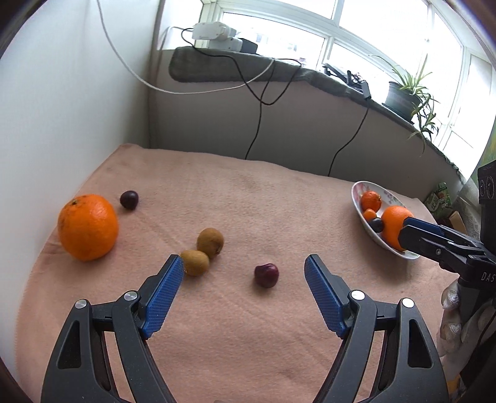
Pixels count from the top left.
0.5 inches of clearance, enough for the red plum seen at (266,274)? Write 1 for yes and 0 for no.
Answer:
0
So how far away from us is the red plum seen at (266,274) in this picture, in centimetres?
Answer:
Approximately 16.8 centimetres
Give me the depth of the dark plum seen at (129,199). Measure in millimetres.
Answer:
Approximately 203 millimetres
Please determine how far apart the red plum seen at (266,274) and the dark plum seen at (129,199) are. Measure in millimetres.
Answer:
Approximately 178 millimetres
